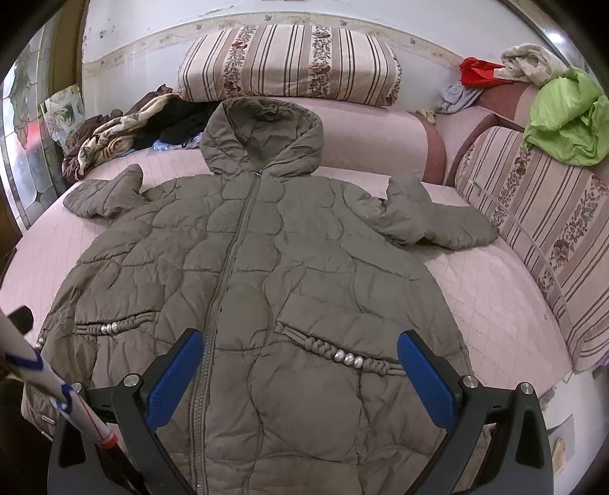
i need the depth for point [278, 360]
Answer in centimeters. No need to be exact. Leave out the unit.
18
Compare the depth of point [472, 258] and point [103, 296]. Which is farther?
point [472, 258]
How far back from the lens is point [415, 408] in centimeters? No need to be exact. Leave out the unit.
16
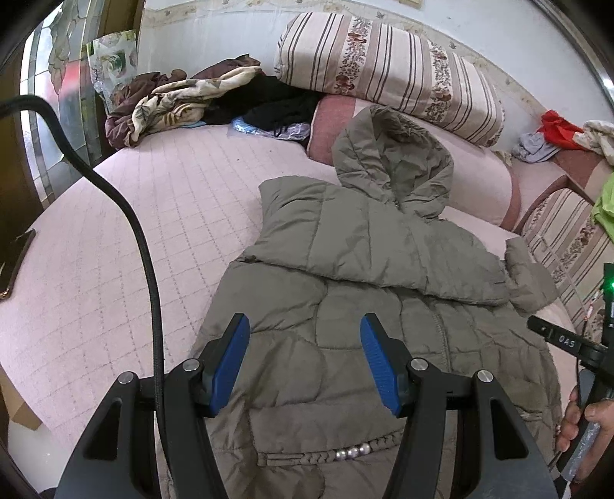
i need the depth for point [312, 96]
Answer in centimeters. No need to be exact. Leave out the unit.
62
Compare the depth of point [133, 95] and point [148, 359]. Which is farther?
point [133, 95]
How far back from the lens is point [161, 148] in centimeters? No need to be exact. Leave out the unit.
48
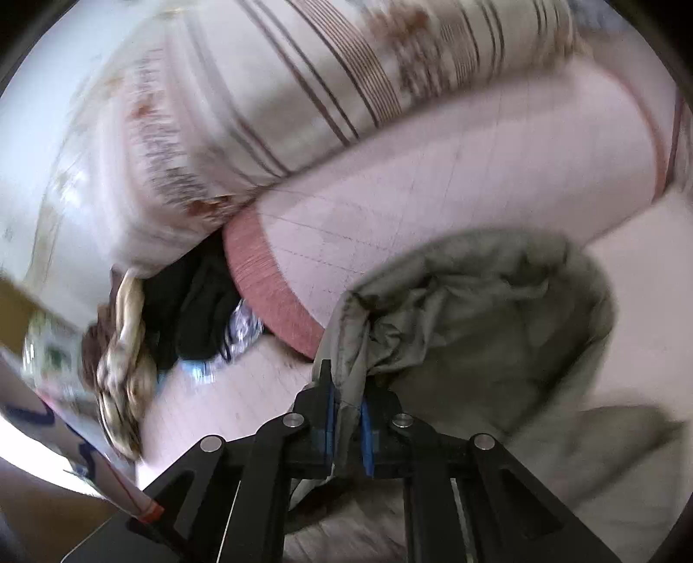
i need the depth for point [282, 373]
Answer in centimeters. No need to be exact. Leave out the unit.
39
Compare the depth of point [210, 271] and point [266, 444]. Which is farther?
point [210, 271]
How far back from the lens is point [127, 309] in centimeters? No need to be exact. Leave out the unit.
40
